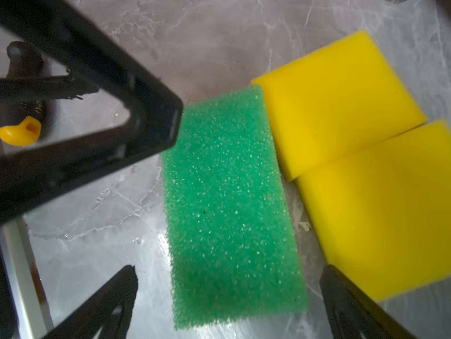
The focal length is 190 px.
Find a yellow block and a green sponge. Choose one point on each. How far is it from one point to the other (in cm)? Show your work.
Yellow block: at (409, 220), depth ≈ 10.1 cm
Green sponge: at (236, 272), depth ≈ 9.7 cm
Offset across the image ≈ 9.4 cm
Depth offset = 10.1 − 9.7 = 0.4 cm
Straight-line distance = √(offset across the image² + depth offset²) = √(9.4² + 0.4²) = 9.4 cm
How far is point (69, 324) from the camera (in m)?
0.061
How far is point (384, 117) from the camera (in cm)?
11.7
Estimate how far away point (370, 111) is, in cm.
11.8
